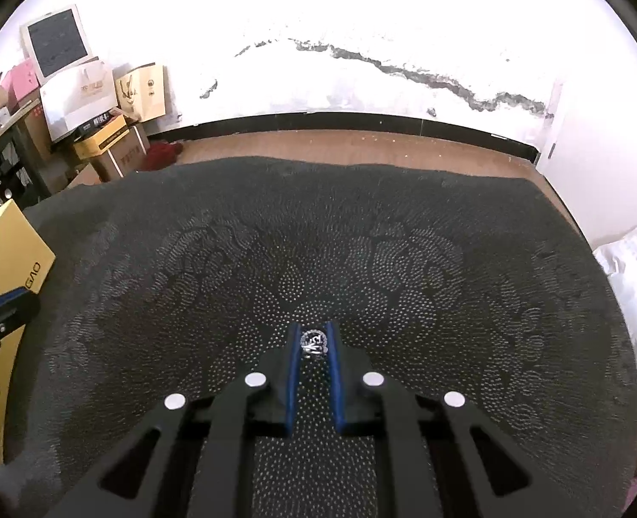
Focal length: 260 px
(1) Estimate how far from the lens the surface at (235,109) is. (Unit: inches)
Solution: Measured from the camera, the surface at (235,109) is 50 in away.
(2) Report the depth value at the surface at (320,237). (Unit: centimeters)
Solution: From the viewpoint of this photo, the surface at (320,237) is 20 cm away.
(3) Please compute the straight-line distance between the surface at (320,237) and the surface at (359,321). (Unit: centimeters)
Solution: The estimated distance from the surface at (359,321) to the surface at (320,237) is 7 cm.
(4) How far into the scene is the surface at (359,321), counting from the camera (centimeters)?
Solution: The range from the camera to the surface at (359,321) is 15 cm.
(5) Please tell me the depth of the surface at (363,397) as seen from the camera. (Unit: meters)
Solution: The surface at (363,397) is at a depth of 0.07 m.
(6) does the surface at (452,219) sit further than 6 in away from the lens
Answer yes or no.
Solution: Yes
